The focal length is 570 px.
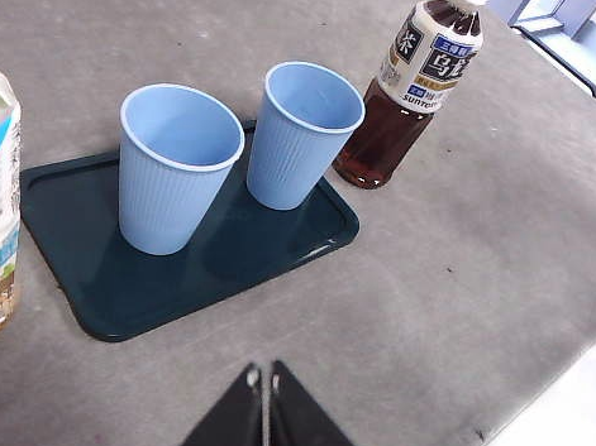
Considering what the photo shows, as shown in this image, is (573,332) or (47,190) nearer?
(47,190)

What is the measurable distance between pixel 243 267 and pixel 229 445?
377mm

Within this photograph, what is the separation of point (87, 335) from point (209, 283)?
0.10m

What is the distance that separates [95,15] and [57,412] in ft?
1.45

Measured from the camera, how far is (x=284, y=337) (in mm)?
434

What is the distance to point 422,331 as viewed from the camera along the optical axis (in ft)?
1.60

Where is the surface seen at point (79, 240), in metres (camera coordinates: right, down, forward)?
(-0.163, 0.013, 0.421)

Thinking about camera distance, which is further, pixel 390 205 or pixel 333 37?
pixel 333 37

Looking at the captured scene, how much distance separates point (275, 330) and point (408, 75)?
237mm

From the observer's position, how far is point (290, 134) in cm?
43.8

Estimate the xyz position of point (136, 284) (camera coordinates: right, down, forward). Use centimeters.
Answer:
(-11.9, 4.6, 41.5)

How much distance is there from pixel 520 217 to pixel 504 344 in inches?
7.31

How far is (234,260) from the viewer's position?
46.3 centimetres

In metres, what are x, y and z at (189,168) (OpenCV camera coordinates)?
(-0.069, -0.034, 0.359)

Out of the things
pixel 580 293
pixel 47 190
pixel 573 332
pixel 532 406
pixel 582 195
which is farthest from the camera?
pixel 582 195

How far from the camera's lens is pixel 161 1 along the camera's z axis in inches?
26.59

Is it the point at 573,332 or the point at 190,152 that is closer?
the point at 190,152

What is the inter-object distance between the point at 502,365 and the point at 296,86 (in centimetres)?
29.3

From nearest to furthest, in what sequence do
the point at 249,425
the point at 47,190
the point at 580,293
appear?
the point at 249,425
the point at 47,190
the point at 580,293

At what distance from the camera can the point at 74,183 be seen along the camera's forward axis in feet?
1.49

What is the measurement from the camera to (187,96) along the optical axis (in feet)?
1.34

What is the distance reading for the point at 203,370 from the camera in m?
0.39

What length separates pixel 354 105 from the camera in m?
0.47
